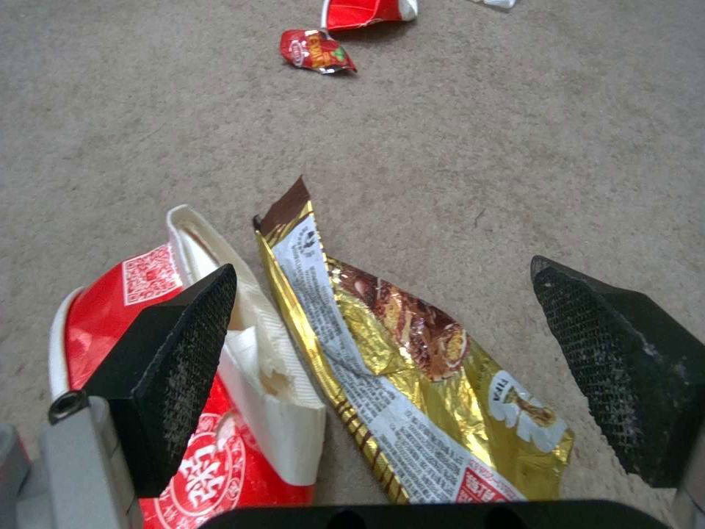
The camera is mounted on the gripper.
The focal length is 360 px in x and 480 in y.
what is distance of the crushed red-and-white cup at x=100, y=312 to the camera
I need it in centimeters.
17.9 cm.
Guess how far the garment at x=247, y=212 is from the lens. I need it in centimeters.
No garment in view.
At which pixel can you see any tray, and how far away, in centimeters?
Not found.
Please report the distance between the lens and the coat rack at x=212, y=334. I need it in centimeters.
No coat rack in view.
